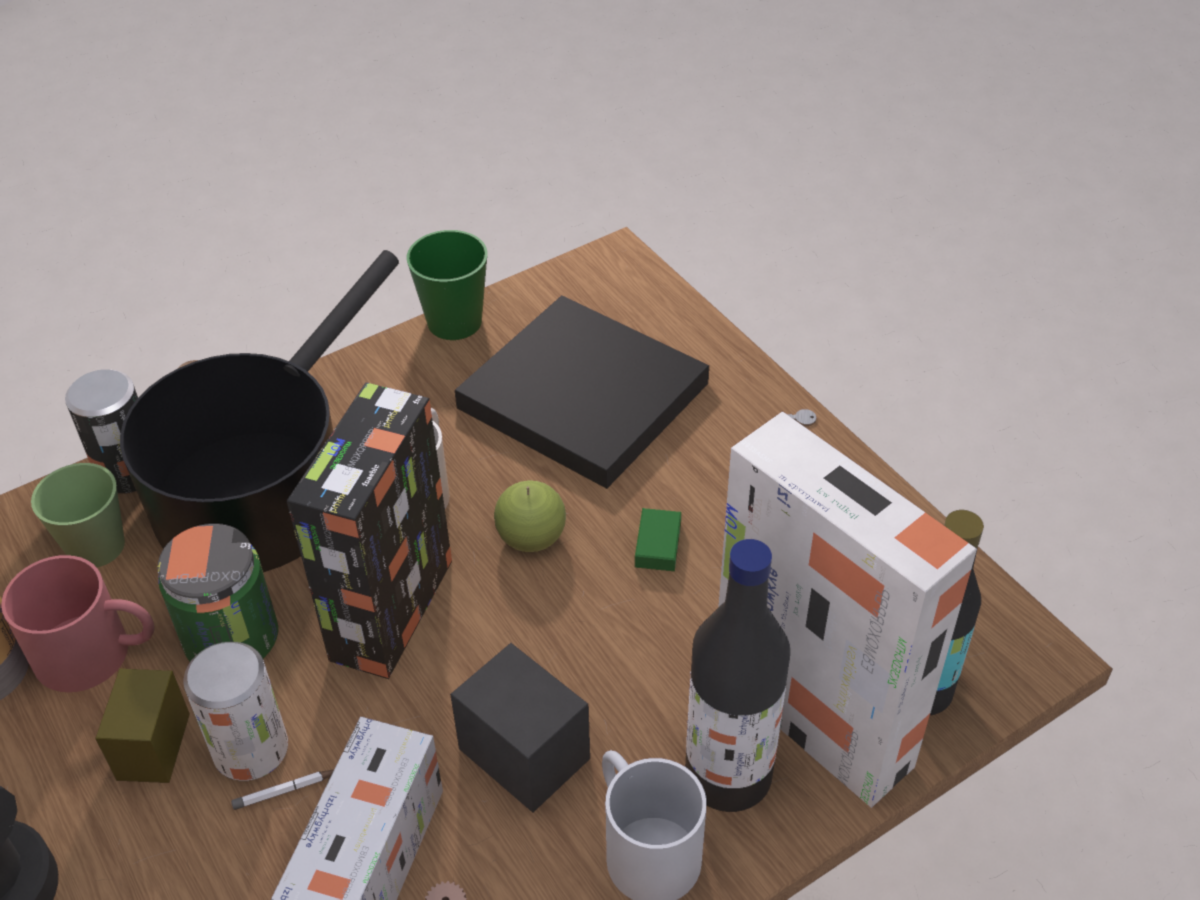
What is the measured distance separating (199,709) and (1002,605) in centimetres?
74.0

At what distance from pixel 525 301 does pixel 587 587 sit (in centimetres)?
42.8

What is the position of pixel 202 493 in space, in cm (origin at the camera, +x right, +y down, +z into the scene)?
(-40.8, 4.5, 146.8)

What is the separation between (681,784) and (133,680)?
0.480m

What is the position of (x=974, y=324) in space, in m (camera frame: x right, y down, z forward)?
(0.777, -0.260, 2.964)

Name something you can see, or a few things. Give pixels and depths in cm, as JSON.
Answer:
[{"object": "cup", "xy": [78, 502], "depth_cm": 141.8}, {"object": "box", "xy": [583, 390], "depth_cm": 152.8}]

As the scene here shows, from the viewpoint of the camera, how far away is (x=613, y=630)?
1.349 meters

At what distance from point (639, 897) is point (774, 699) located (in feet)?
0.668

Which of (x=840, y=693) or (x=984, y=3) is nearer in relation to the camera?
(x=840, y=693)

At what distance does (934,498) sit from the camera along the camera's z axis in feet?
8.658

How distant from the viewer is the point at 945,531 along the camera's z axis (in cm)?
103.5

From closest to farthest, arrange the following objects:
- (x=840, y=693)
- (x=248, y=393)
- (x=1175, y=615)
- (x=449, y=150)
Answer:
(x=840, y=693), (x=248, y=393), (x=1175, y=615), (x=449, y=150)

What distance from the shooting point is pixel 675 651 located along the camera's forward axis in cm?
133.2

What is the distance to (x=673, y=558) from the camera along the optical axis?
1382 mm

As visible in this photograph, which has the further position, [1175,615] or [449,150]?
[449,150]

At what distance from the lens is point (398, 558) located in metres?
1.263

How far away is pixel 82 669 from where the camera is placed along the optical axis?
1.290m

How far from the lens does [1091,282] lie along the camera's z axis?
3.050m
